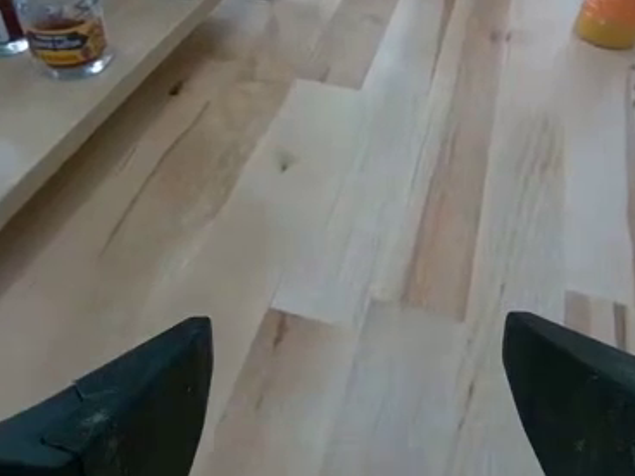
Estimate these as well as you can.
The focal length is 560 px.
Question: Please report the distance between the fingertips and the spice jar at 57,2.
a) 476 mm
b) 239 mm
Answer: b

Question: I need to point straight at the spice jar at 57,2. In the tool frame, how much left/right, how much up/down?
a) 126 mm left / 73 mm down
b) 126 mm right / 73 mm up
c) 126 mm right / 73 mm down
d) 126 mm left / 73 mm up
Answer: d

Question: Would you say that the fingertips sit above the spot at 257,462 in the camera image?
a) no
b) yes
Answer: b

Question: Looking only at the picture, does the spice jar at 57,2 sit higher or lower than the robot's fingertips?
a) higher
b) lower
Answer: a

